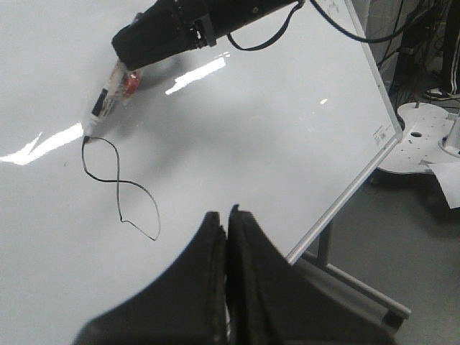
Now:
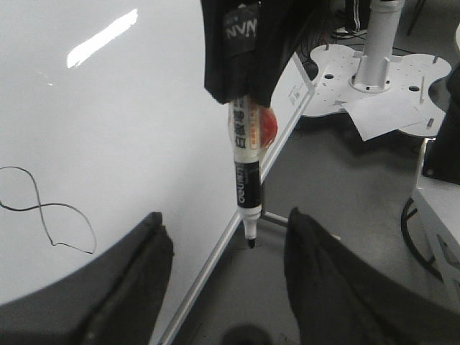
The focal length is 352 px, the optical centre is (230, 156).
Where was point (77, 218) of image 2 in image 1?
[147, 202]
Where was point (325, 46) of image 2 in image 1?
[415, 104]
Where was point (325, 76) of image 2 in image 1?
[411, 133]
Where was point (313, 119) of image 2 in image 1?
[393, 176]
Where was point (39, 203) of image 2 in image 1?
[117, 178]
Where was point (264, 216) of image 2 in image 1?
[326, 268]
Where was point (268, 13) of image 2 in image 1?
moved
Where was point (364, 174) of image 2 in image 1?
[447, 245]
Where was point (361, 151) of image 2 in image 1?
[445, 220]
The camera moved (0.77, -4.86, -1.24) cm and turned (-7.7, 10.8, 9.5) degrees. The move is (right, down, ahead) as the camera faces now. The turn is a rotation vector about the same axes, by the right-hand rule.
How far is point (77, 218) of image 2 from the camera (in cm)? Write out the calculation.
Match in image 1: (147, 202)
Lens distortion: small
Without the rotation = (147, 202) rotated by (7.7, -10.8, -9.5) degrees = (80, 175)
Disparity in y = 175 - 218 = -43 px
Pixels from centre = 175 - 156 = 19 px
Depth = (focal length * move down - pixels from centre * move ahead) / disparity = (352 * (-4.86) - 19 * (-1.24)) / (-43) = (-1710.72 - (-23.56)) / (-43) = -1687.16 / (-43) = 39.2 cm
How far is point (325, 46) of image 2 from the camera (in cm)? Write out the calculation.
Match in image 1: (415, 104)
Lens distortion: small
Without the rotation = (415, 104) rotated by (7.7, -10.8, -9.5) degrees = (328, 37)
Disparity in y = 37 - 46 = -9 px, too small to triangulate
Depth ≈ 214.0 cm
